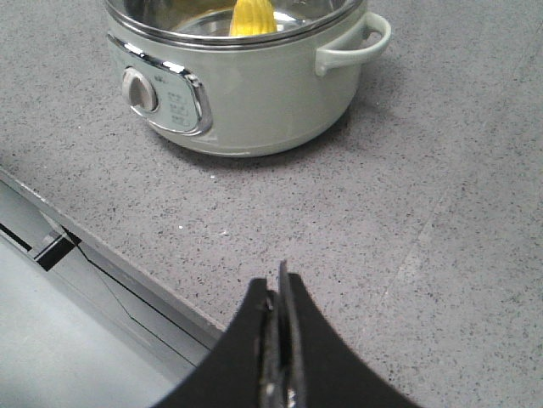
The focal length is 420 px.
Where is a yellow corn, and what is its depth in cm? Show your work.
Position in the image: (253, 19)
Opposite edges: (232, 18), (273, 18)
Size in the image = 273 - 232 = 41 px
Actual size ≈ 4.2 cm
Distance = focal length · actual size / size in the image = 420 · 4.2 / 41 = 43.0 cm
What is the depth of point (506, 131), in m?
0.438
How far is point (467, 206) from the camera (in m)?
0.380
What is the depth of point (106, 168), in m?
0.421
